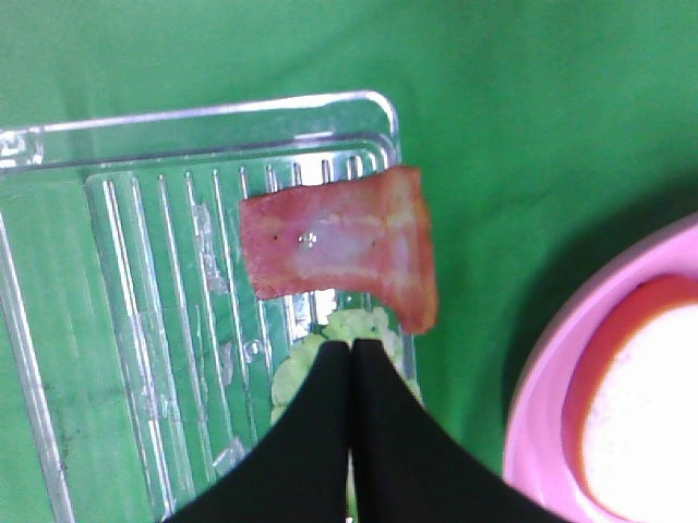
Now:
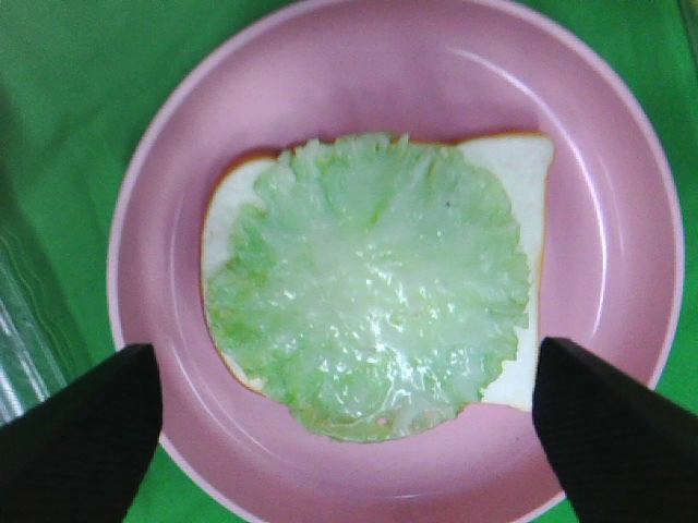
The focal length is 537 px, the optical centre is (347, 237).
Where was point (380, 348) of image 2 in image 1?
out of view
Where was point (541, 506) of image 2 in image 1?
out of view
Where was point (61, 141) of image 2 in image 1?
[490, 210]
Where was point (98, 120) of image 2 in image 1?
[534, 201]
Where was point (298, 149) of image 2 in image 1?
out of view
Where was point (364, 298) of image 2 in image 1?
out of view
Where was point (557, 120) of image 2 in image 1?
out of view
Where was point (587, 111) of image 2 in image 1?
out of view
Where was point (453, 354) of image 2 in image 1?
out of view
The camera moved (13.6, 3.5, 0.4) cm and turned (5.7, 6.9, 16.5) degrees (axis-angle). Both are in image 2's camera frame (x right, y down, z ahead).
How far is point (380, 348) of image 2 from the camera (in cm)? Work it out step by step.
Same point in image 1: out of view, so can't triangulate
Depth by eye ~ 20.3 cm
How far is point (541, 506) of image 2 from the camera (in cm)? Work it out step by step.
Same point in image 1: out of view, so can't triangulate
Depth by eye ~ 21.5 cm
